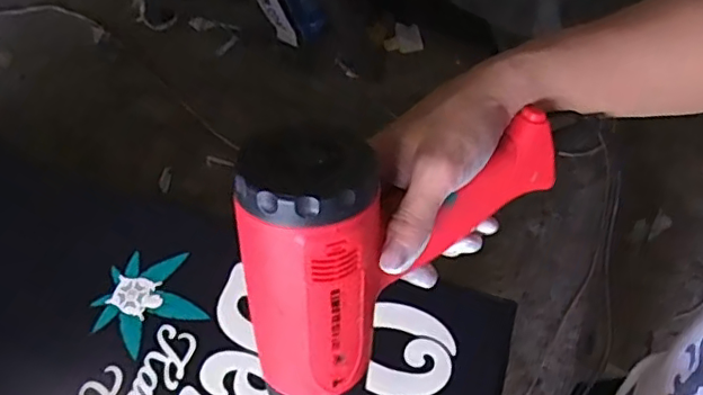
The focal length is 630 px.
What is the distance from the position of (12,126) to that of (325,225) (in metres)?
1.736

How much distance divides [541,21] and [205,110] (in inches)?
33.27

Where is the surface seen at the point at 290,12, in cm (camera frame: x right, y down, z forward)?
(-13.8, -43.5, 150.4)

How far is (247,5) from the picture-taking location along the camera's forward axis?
1.708 meters

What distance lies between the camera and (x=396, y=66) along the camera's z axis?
1.596 m

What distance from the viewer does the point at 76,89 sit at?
180.5 centimetres

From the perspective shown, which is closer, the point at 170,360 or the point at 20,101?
the point at 170,360

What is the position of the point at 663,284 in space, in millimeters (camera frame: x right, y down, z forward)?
(744, 207, 1409)

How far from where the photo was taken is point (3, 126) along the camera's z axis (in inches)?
70.30

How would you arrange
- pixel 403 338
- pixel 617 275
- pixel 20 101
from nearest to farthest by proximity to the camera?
pixel 403 338, pixel 617 275, pixel 20 101

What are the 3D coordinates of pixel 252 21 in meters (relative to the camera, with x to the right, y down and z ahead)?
(-0.256, -0.472, 1.729)

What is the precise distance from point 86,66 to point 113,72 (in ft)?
0.291

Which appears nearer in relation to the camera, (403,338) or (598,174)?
(403,338)

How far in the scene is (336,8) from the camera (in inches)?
59.71

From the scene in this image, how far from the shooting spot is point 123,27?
1.895 metres

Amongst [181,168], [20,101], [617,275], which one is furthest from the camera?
[20,101]

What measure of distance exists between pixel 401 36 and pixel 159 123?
0.658 meters

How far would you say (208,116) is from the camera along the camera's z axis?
162.6 cm

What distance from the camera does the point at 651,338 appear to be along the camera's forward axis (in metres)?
1.342

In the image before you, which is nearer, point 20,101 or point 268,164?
point 268,164

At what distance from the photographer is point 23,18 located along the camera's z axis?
183.9 cm

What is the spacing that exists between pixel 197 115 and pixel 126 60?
0.928ft

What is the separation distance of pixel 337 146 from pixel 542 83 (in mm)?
133
